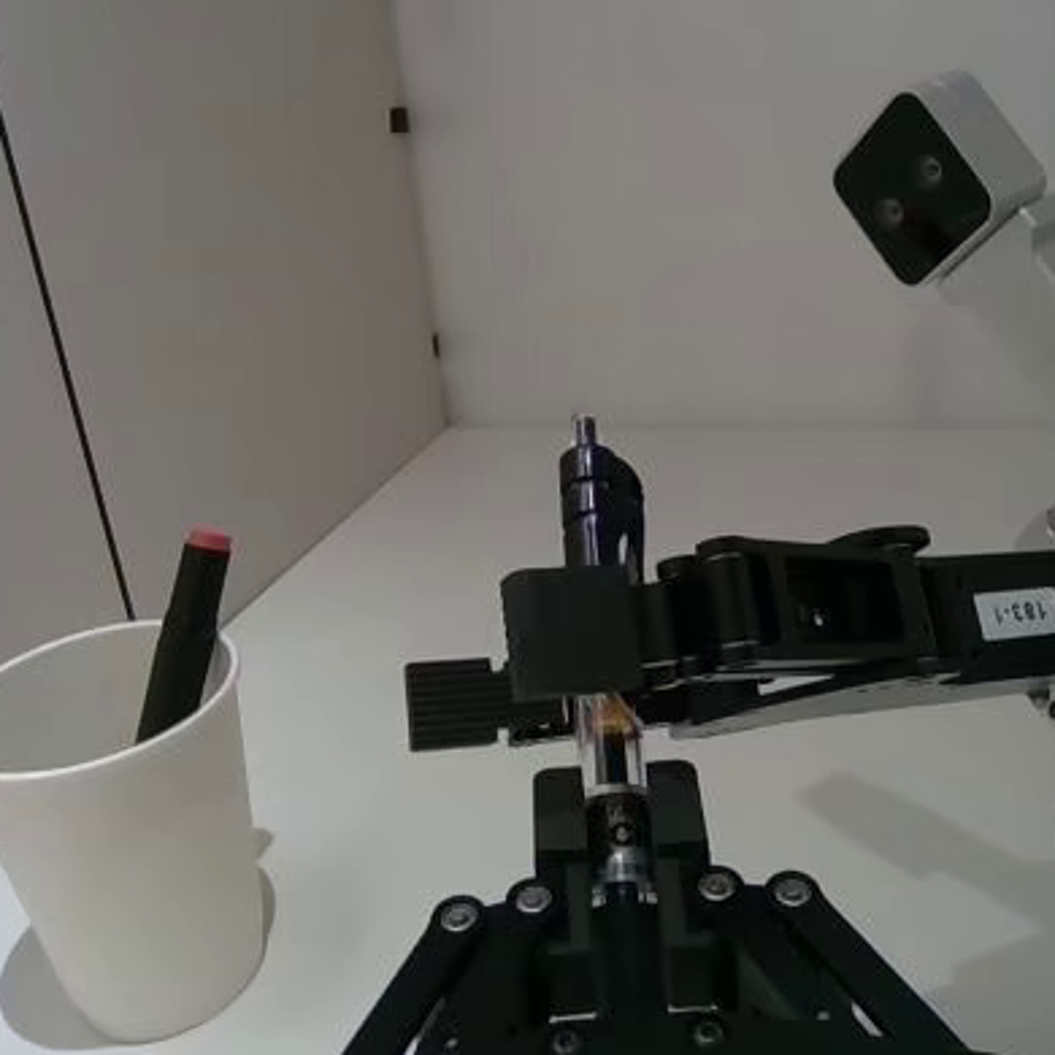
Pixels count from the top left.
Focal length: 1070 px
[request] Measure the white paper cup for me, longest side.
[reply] I'd say 0.128 metres.
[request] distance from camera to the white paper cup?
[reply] Roughly 0.298 metres from the viewpoint.
